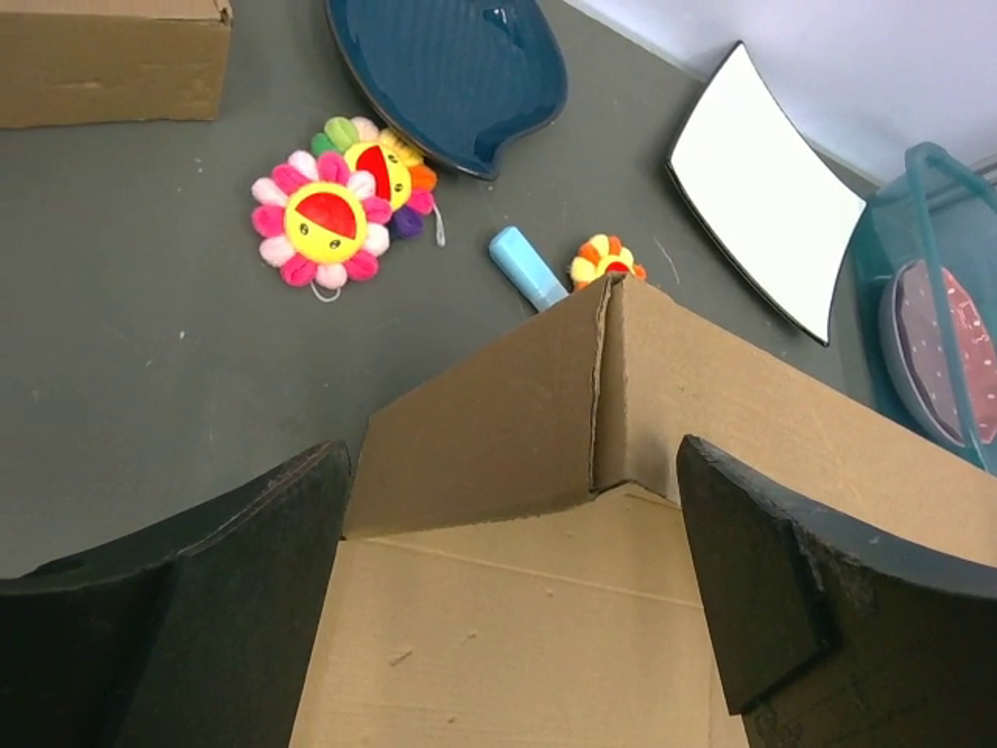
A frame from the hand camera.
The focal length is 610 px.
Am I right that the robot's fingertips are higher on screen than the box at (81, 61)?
No

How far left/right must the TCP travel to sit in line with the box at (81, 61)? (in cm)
Left by 17.1 centimetres

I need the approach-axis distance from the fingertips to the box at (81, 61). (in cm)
16.5 centimetres

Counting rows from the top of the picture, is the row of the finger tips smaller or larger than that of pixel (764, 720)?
Smaller

